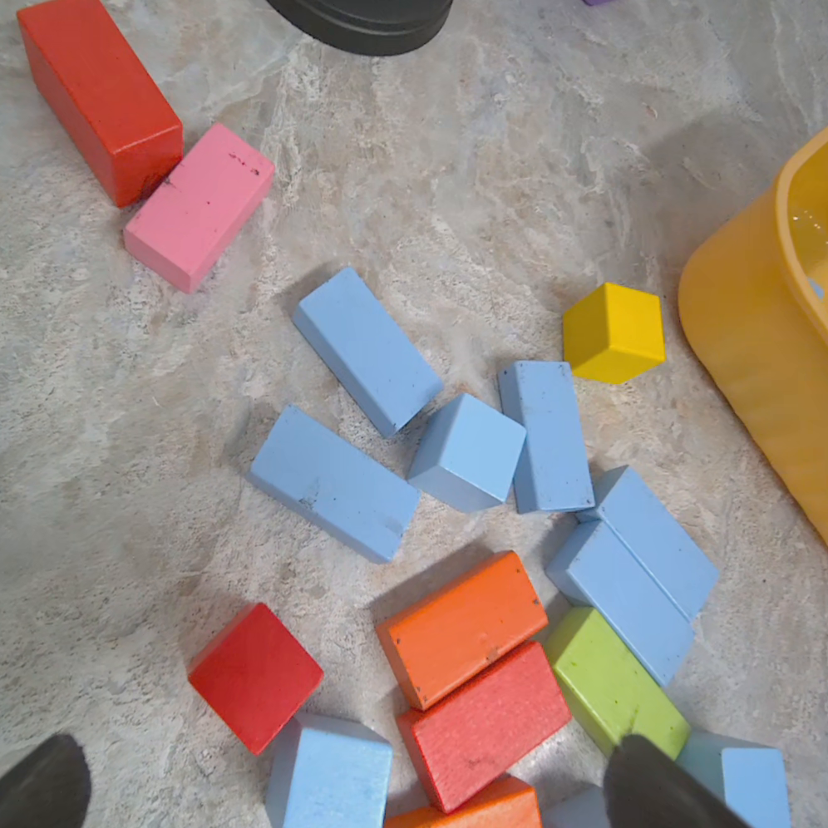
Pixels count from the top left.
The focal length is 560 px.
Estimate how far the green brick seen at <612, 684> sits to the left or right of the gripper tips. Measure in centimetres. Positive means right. 9.7
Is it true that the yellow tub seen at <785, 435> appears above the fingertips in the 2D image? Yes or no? yes
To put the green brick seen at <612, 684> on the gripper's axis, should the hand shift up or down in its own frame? down
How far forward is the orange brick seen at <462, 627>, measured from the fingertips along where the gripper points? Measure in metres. 0.084
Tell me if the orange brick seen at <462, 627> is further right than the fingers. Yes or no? yes
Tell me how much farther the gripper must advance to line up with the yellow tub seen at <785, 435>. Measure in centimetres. 16.4
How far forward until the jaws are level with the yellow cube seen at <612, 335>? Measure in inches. 6.3
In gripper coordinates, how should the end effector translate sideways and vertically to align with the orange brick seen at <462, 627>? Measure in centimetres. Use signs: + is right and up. [3.9, -5.7]
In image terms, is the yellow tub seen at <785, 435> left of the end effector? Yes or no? no
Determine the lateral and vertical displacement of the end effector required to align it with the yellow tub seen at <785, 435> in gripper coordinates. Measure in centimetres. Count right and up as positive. [19.7, -2.6]
